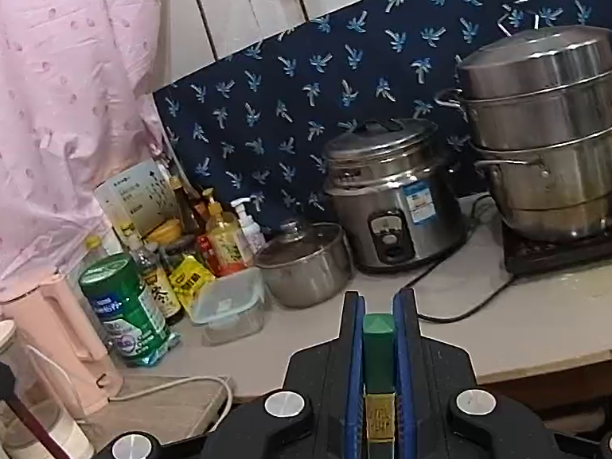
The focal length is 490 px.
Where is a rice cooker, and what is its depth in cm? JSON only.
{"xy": [397, 206], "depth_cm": 90.1}
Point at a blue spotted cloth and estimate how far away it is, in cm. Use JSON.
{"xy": [251, 120], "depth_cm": 122.8}
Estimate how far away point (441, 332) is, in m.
0.736
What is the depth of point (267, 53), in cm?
114.7
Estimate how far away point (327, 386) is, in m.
0.083
